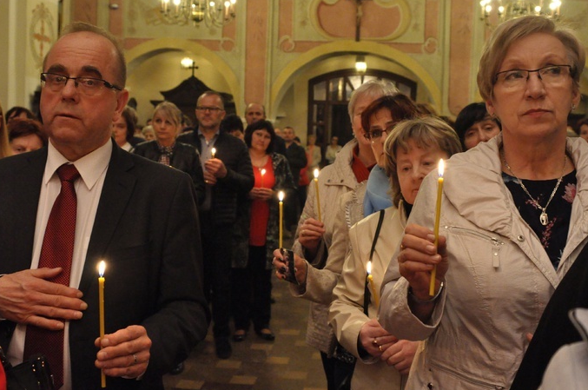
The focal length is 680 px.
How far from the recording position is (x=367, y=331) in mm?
2243

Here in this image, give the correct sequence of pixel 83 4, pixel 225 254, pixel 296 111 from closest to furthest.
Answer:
pixel 225 254, pixel 83 4, pixel 296 111

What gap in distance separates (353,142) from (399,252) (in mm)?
1672

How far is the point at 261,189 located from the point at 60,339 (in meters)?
4.13

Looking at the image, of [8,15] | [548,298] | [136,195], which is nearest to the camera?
[548,298]

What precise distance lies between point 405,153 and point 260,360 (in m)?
3.36

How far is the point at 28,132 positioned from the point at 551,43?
3142 millimetres

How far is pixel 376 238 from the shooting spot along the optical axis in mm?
2423

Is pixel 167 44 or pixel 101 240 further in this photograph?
pixel 167 44

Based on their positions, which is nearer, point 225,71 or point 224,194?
point 224,194

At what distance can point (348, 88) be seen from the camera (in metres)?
17.7

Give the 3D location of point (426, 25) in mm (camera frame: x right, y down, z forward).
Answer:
(2910, -3733, 15028)

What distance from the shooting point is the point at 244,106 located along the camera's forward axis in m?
15.2

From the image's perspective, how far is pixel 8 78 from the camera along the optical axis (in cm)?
1071

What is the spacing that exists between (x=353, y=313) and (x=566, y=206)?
2.83 feet

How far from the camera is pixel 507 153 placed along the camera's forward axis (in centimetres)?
197

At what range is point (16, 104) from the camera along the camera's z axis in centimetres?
1086

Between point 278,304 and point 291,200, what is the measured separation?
151 centimetres

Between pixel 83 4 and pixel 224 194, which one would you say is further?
pixel 83 4

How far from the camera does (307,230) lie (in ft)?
9.90

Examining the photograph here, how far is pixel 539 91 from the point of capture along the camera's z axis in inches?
72.2

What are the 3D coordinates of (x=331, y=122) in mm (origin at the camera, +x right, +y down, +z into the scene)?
(983, -1919, 17921)

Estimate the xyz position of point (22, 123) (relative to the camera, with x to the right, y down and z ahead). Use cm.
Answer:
(-163, -43, 409)
